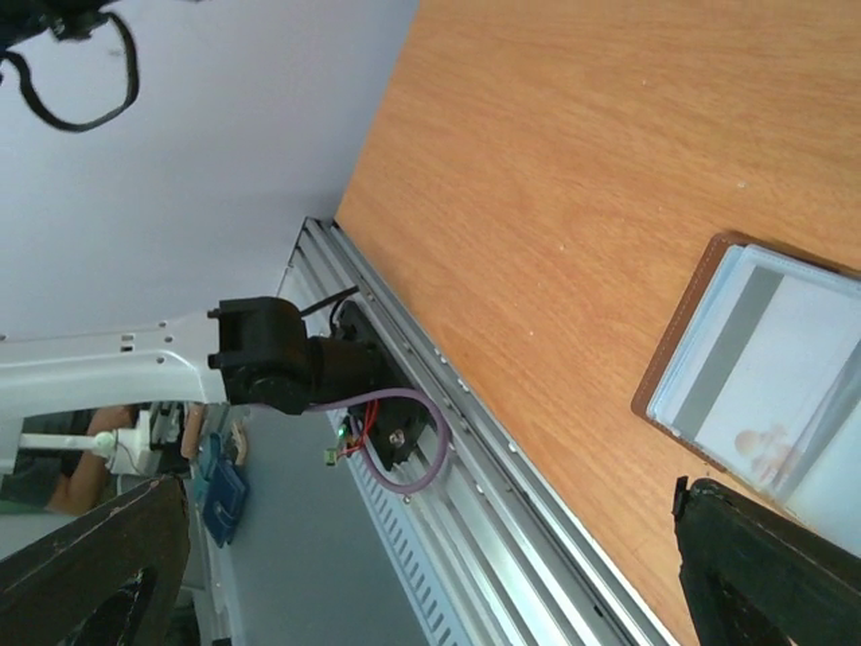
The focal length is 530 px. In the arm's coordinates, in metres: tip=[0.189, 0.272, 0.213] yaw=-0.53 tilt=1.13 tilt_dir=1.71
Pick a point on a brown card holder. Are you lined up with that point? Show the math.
Brown card holder: pixel (662, 381)
Going straight down, the gripper lands at: (821, 504)
Gap right in the picture: about -0.060 m
Gap up in the picture: about 0.060 m
Picture right, in the arm's axes = (cos(yaw), sin(yaw)) = (cos(-0.53), sin(-0.53)) = (0.863, -0.506)
Picture up, in the arm's axes = (-sin(yaw), cos(yaw)) = (0.506, 0.863)
Move = gap right * picture right + gap up * picture up = -0.060 * (0.863, -0.506) + 0.060 * (0.506, 0.863) = (-0.021, 0.082) m
New position = tip + move = (0.189, 0.272) + (-0.021, 0.082) = (0.168, 0.354) m
Length of the move = sqrt((-0.021)^2 + 0.082^2) = 0.085 m
Lined up (within 0.02 m)? 0.085 >= 0.02, so no
